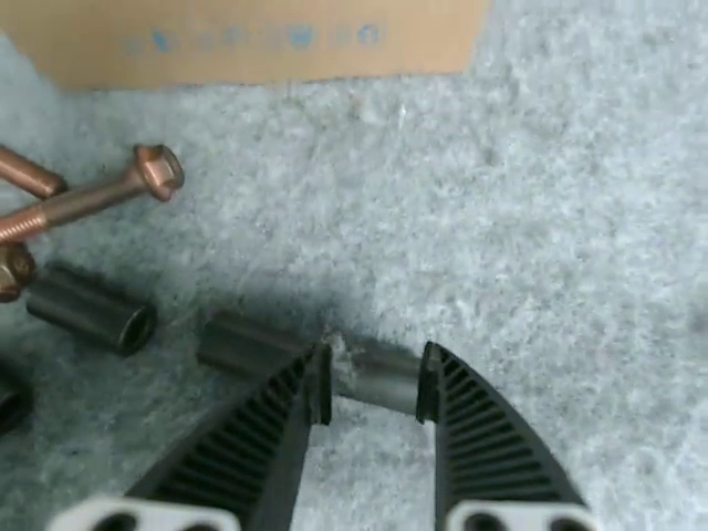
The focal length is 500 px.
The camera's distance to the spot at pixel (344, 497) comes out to 0.154 m.
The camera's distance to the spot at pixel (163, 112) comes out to 0.185 m.
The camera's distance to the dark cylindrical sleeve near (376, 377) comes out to 0.151 m.
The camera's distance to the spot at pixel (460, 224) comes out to 0.176 m.
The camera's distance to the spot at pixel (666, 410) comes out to 0.160 m.
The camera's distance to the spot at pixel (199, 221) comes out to 0.176 m.
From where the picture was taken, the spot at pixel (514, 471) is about 0.091 m away.
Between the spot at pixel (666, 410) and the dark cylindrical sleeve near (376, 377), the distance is 0.094 m.
